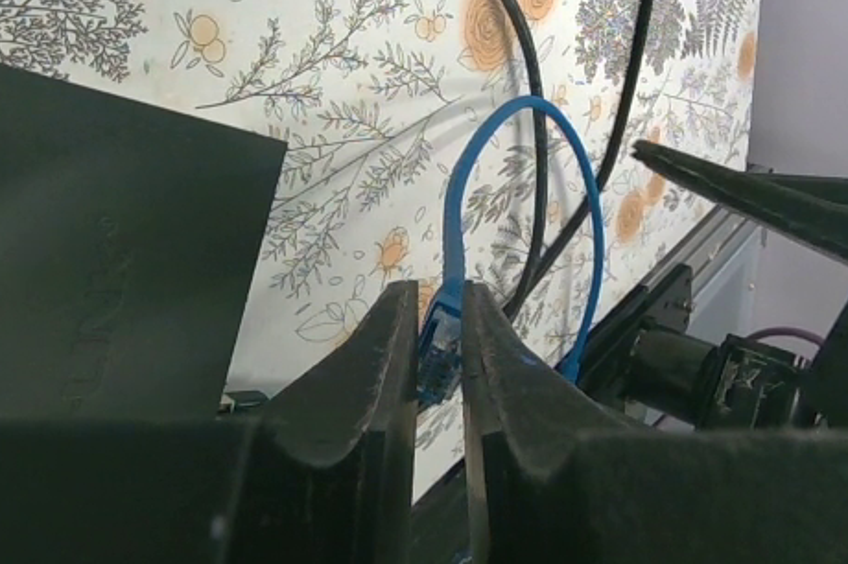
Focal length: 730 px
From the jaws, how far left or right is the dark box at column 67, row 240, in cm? left 9.9 cm
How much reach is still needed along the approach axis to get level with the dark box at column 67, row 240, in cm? around 3.4 cm
